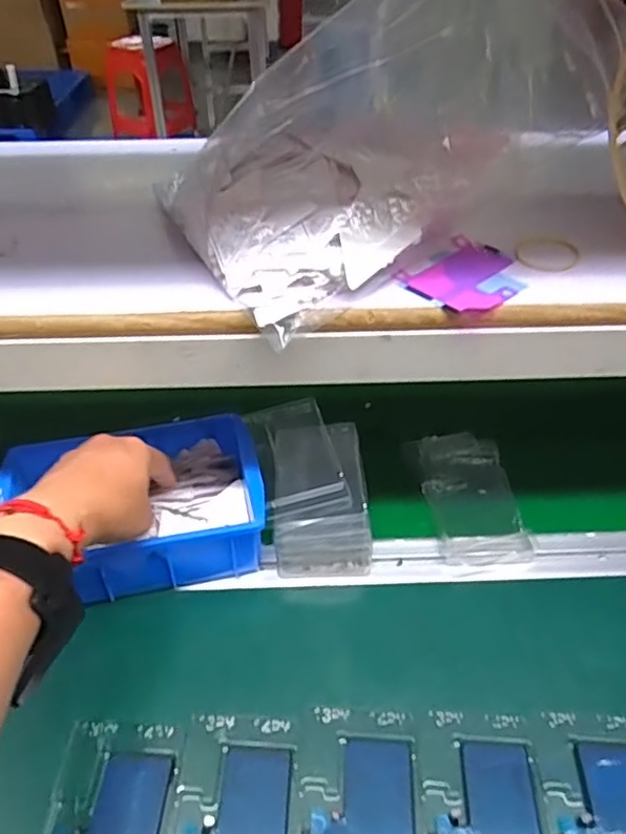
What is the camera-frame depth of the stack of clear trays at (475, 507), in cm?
54.3
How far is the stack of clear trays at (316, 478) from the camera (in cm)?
52.8
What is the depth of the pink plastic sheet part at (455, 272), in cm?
39.8
